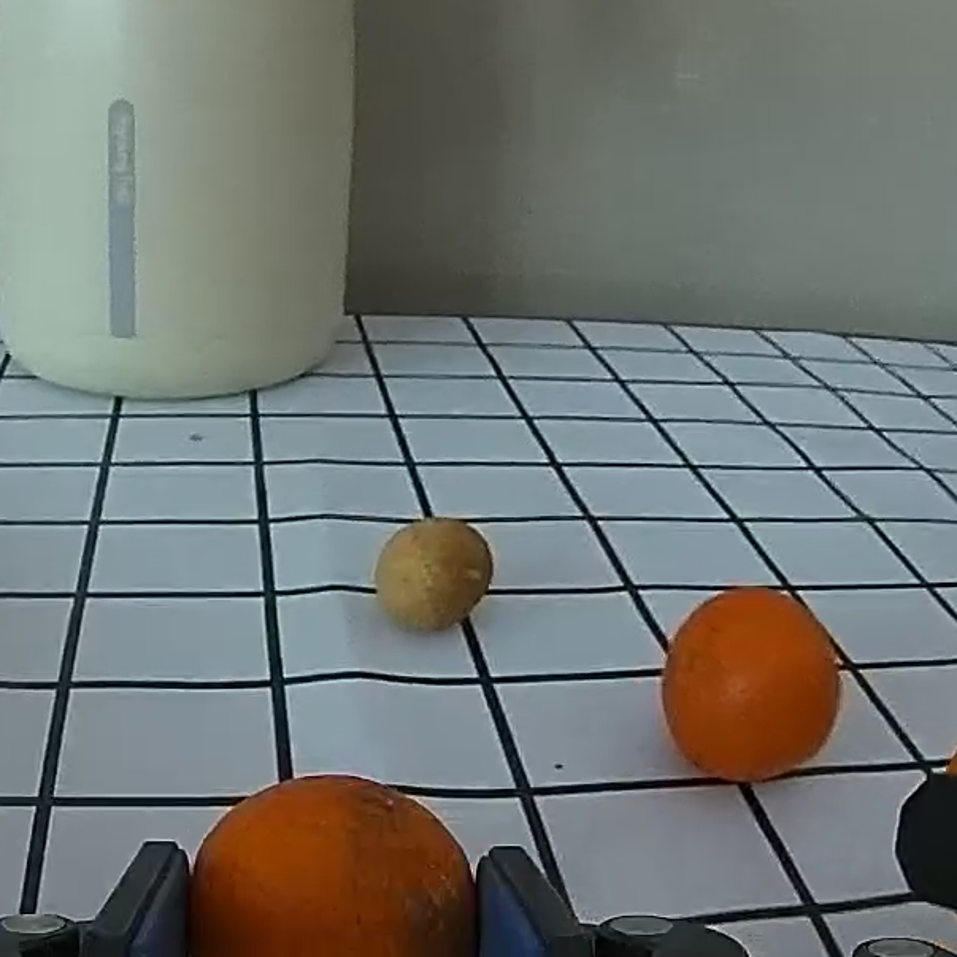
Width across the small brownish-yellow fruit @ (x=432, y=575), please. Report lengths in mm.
28 millimetres.

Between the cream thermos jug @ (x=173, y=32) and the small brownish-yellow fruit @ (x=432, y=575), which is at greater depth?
The cream thermos jug.

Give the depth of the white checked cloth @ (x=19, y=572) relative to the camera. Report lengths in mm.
296 millimetres.

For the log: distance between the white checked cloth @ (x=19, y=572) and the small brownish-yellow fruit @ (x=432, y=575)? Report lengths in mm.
106 millimetres.

